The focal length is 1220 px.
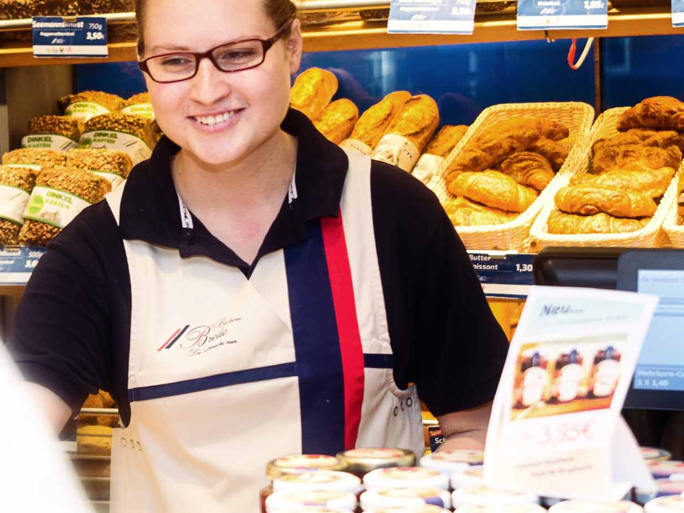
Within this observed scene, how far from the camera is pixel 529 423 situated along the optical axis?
111 cm

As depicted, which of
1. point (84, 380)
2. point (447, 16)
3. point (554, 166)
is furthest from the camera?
point (554, 166)

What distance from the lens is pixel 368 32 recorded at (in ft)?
9.14

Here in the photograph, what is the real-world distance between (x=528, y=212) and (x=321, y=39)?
61cm

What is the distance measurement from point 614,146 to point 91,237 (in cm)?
148

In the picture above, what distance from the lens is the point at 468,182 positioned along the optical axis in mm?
2907

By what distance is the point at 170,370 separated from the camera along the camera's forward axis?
6.04 ft

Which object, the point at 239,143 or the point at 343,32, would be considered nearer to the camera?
the point at 239,143

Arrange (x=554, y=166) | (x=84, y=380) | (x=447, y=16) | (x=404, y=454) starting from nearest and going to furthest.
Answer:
(x=404, y=454), (x=84, y=380), (x=447, y=16), (x=554, y=166)

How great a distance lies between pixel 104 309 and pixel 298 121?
0.46m

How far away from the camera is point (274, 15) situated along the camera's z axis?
1.87 meters

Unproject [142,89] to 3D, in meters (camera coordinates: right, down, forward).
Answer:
(-0.60, -0.51, 3.64)

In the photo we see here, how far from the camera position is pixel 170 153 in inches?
78.2

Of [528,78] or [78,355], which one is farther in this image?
[528,78]

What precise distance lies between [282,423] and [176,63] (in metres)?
0.57

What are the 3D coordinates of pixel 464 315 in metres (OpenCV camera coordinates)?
(0.19, 0.09, 1.89)

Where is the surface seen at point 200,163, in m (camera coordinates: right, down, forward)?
(-0.23, -0.15, 1.93)

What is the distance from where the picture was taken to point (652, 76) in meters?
3.25

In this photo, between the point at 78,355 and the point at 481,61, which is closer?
the point at 78,355

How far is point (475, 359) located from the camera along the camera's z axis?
1.88 m

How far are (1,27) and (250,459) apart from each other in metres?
1.61

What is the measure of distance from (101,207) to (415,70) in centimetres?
165

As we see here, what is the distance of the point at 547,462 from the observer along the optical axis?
1.10m
